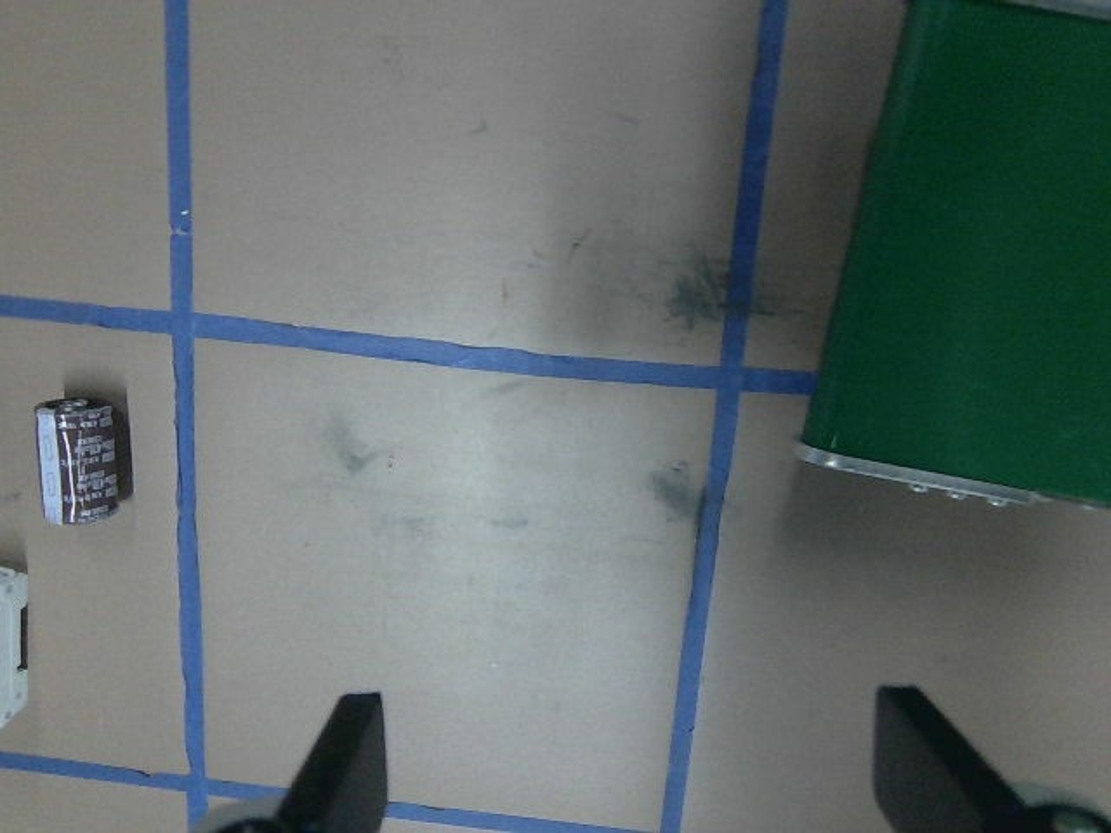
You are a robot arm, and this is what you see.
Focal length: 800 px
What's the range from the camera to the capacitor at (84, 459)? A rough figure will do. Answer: Close to 14 in.
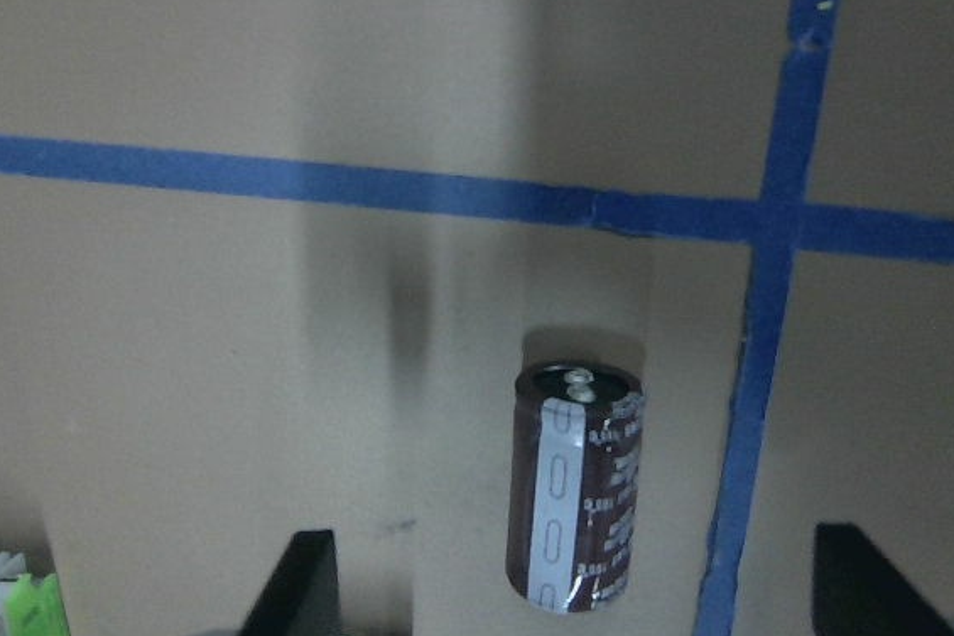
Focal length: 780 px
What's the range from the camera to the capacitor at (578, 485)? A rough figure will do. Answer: Close to 7 in.
